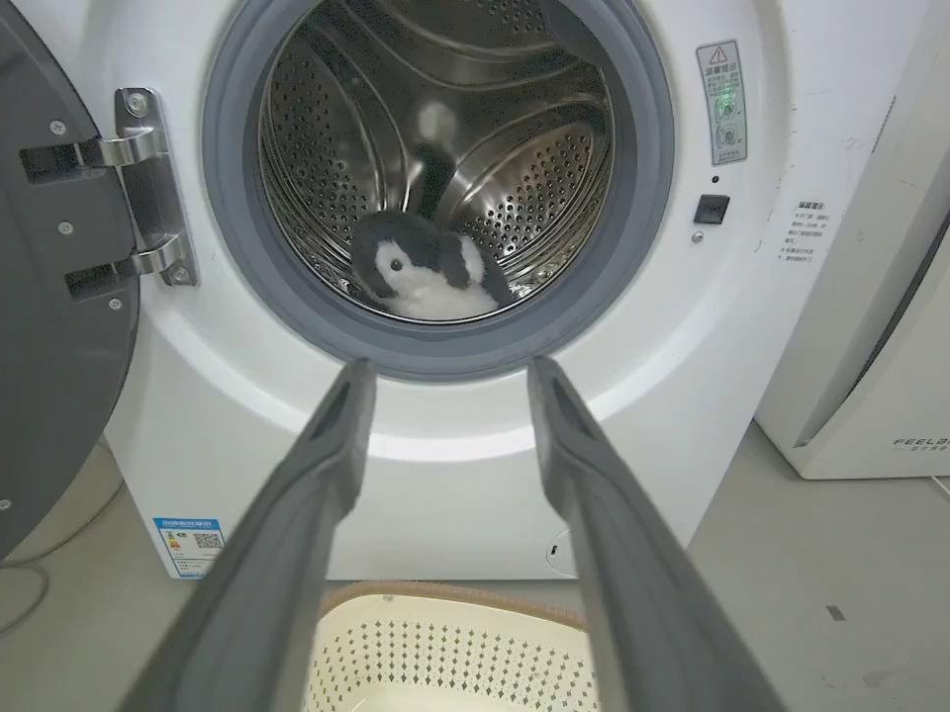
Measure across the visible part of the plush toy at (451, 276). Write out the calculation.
True size ≈ 18.5 cm
Endpoints: (351, 251), (512, 292)
Size in the image = √((512 - 351)² + (292 - 251)²) = 166 px
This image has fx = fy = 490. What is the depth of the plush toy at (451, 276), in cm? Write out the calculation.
Distance = focal length × true size / size in the image = 490 × 18.5 / 166 = 54.6 cm
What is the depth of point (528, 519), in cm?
52.1
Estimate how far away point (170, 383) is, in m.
0.413
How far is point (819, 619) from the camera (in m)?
0.588
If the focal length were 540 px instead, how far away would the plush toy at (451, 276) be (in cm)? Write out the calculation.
Distance = focal length × true size / size in the image = 540 × 18.5 / 166 = 60.2 cm
